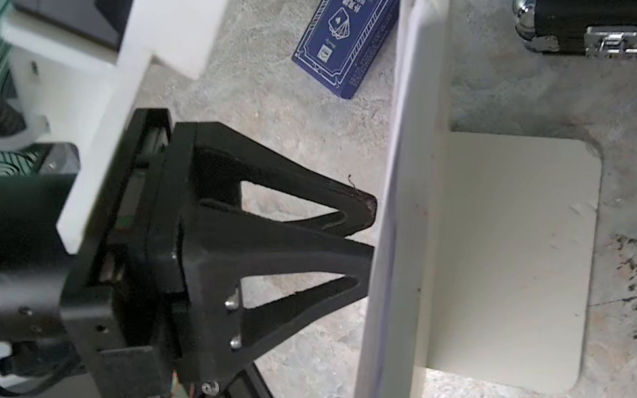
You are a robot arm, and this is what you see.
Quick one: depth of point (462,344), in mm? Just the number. 295
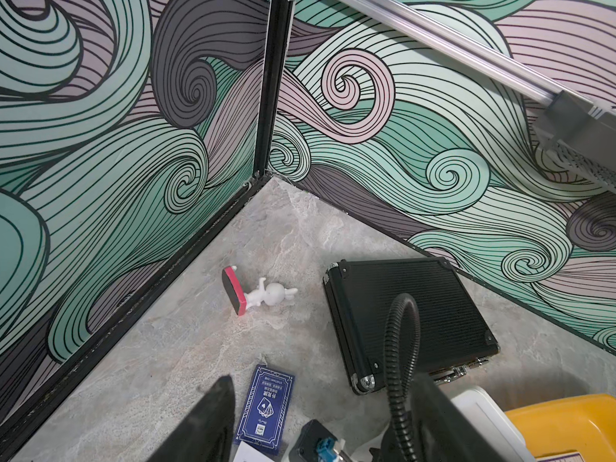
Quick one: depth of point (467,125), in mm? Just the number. 500
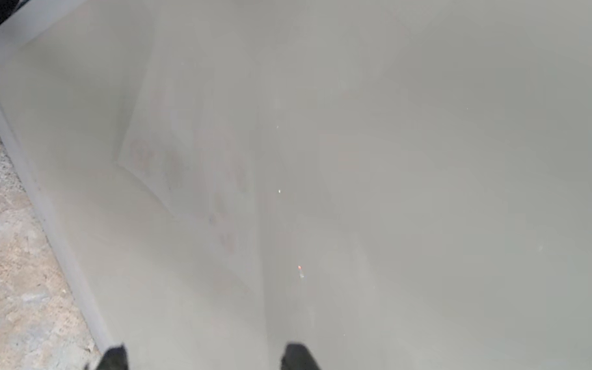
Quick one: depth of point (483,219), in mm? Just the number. 104
